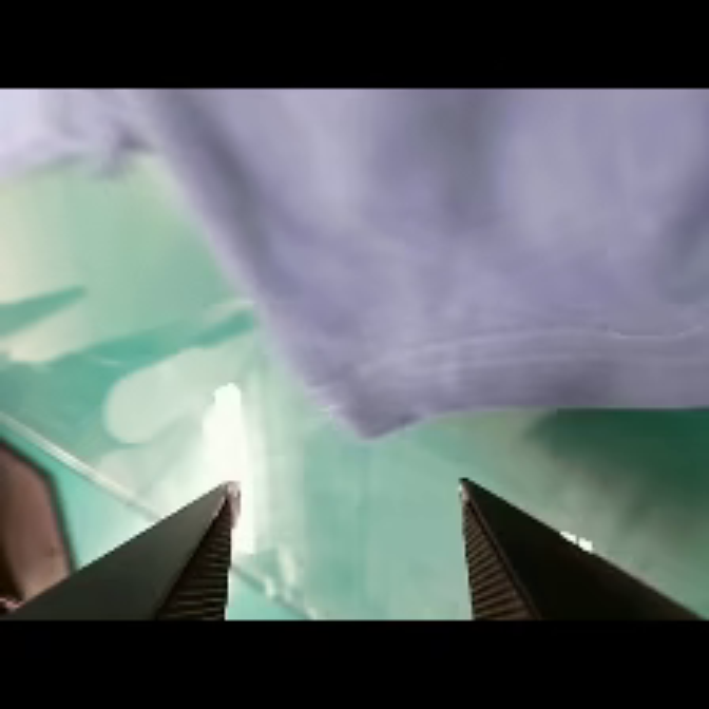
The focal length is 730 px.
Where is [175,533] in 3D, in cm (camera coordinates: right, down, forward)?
(-2.4, 2.6, 13.4)

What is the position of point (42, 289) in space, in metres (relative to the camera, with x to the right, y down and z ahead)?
(-0.121, -0.048, 0.330)

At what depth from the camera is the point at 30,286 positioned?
0.338 meters

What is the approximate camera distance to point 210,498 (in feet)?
0.507

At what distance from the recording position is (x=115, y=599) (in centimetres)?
10.8

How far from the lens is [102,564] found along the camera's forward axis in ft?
0.395

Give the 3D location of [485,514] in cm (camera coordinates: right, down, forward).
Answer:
(3.7, 2.5, 15.1)

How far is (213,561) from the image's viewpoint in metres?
0.145

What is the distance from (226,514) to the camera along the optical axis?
0.152m

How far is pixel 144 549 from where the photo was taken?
0.416 ft

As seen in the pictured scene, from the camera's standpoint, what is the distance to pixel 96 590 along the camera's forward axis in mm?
111

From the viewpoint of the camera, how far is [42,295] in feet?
1.093
